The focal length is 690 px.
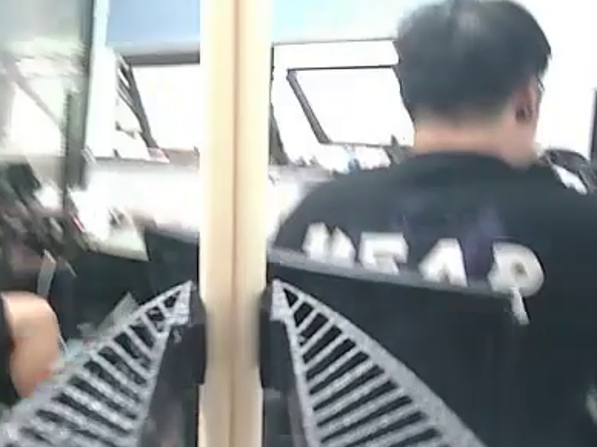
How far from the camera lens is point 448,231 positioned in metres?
0.728

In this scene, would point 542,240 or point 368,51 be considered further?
point 368,51

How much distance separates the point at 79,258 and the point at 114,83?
1089 millimetres

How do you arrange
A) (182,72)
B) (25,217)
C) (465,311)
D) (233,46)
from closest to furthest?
1. (233,46)
2. (465,311)
3. (25,217)
4. (182,72)

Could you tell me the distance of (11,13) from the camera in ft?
9.628

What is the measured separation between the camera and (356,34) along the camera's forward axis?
2324mm

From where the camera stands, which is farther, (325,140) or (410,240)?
(325,140)

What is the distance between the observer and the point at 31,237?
2.100m

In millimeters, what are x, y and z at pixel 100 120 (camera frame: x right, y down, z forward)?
(-867, -453, 3022)

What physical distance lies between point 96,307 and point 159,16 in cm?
130.4

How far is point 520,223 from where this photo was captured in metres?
0.709

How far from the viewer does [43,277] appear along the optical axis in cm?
212.4

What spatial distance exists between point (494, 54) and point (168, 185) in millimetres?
2168

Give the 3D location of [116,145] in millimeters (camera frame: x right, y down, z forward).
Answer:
(-793, -342, 2999)

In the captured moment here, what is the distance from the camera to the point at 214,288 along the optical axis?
137 mm

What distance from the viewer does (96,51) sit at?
10.013 feet

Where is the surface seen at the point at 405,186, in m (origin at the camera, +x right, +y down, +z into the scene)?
(0.121, -0.042, 0.784)

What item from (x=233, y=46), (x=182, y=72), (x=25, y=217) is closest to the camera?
(x=233, y=46)

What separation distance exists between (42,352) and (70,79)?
5.018 feet

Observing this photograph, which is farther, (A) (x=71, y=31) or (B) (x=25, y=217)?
(A) (x=71, y=31)

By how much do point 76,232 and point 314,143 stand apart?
0.880 meters

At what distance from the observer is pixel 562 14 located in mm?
1978

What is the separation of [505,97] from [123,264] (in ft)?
5.547
